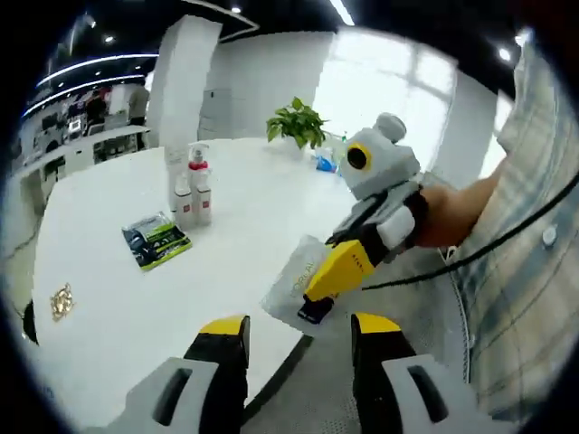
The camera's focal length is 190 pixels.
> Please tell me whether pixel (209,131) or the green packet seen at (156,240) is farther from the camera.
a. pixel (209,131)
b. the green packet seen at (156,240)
a
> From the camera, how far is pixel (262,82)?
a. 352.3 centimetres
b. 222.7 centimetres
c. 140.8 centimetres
b
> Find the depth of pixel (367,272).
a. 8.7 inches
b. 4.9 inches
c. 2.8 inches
b
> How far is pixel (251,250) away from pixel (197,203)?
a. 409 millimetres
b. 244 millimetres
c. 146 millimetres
c
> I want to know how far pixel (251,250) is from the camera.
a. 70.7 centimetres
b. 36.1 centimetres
b
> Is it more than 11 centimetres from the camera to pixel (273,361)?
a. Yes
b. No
a
